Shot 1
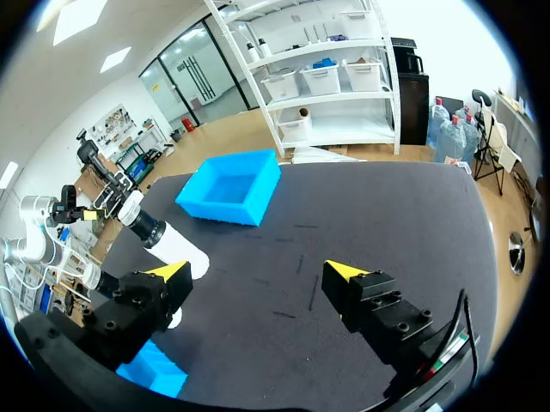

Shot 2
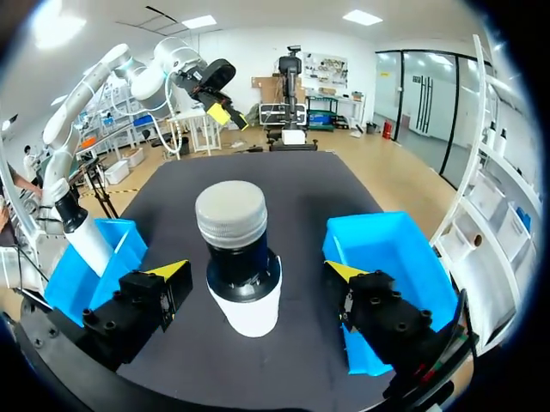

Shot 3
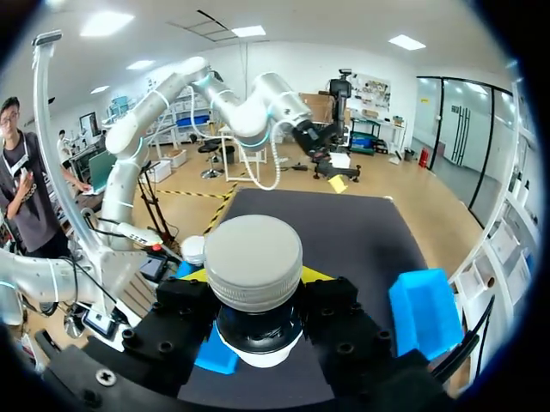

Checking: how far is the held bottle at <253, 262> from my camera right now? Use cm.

7

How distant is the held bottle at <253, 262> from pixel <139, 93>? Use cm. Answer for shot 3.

617

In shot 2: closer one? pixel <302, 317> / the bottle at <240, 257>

bottle at <240, 257>

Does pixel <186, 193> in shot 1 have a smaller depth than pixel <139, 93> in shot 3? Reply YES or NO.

YES

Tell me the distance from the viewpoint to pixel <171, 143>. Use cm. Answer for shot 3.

405

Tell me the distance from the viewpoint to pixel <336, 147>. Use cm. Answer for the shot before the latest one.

282

